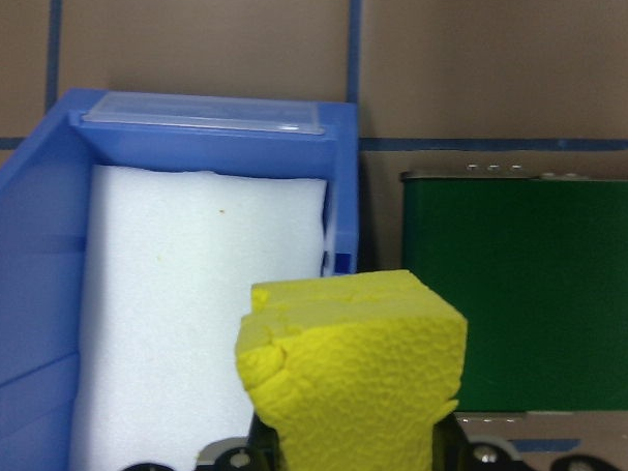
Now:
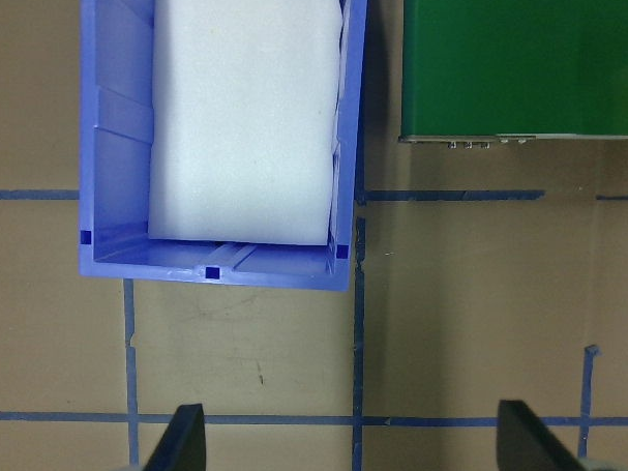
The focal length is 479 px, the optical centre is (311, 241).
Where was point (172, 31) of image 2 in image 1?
[107, 255]
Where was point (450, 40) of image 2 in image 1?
[464, 293]
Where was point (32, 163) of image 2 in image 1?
out of view
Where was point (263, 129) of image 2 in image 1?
[221, 380]
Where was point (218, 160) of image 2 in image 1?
[162, 420]
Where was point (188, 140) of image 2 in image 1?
[123, 392]
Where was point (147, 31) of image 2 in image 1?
[74, 258]
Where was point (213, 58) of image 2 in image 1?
[159, 290]
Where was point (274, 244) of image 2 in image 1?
out of view
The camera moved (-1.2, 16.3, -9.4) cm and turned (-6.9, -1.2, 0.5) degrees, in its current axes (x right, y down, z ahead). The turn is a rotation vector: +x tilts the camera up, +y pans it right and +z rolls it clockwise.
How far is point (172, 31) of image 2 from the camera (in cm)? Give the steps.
Match in image 1: (107, 255)
Lens distortion: small
Without the rotation = (107, 255) rotated by (6.9, 1.2, -0.5) degrees = (118, 199)
Shift in y = 199 - 31 = 168 px
Pixels from centre = 199 - 241 = -42 px
Depth = (focal length * move down - pixels from centre * move ahead) / shift = (479 * 16.3 - (-42) * (-9.4)) / 168 = (7807.7 - 394.8) / 168 = 7412.9 / 168 = 44.1 cm
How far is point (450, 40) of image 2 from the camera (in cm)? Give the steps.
Match in image 1: (464, 293)
Lens distortion: small
Without the rotation = (464, 293) rotated by (6.9, 1.2, -0.5) degrees = (474, 234)
Shift in y = 234 - 40 = 194 px
Pixels from centre = 234 - 241 = -7 px
Depth = (focal length * move down - pixels from centre * move ahead) / shift = (479 * 16.3 - (-7) * (-9.4)) / 194 = (7807.7 - 65.8) / 194 = 7741.9 / 194 = 39.9 cm
